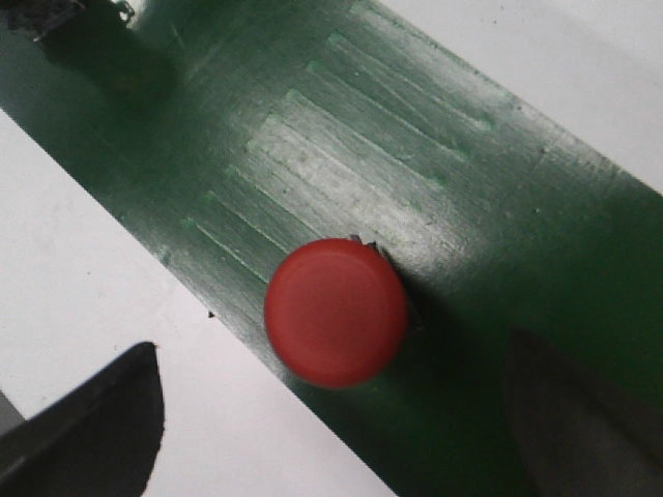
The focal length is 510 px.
The estimated width of the red button at pixel (335, 302) is 41 mm.
Along the camera's viewing axis, the red button at pixel (335, 302) is 144 mm out.
